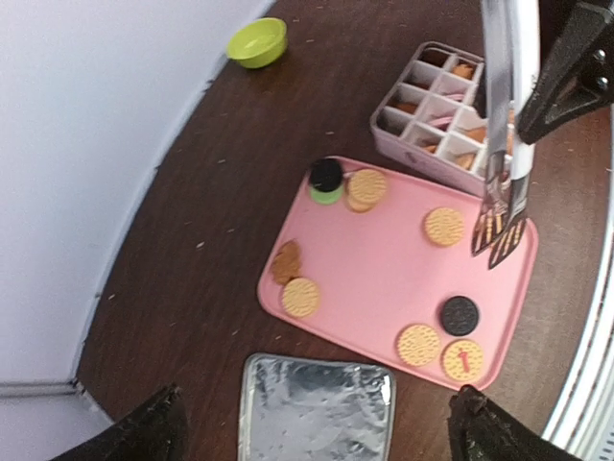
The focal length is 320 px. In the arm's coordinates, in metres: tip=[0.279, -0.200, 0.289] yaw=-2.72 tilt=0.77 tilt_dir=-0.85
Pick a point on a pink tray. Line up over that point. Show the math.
Pink tray: pixel (382, 278)
Spot straight below the gripper: (384, 356)
Offset right in the image: about 0.000 m
Offset up in the image: about 0.092 m
Image right, in the arm's axes = (cos(yaw), sin(yaw)) = (cos(-2.72), sin(-2.72)) = (-0.912, -0.409)
Image up, in the arm's axes = (-sin(yaw), cos(yaw)) = (0.409, -0.912)
Move = offset right * image right + offset up * image up = 0.000 * (-0.912, -0.409) + 0.092 * (0.409, -0.912) = (0.038, -0.084) m
New position = tip + move = (0.279, -0.200) + (0.038, -0.084) = (0.317, -0.284) m
Length of the move = sqrt(0.038^2 + (-0.084)^2) = 0.092 m
Lined up before the move (within 0.02 m)? 0.092 >= 0.02, so no
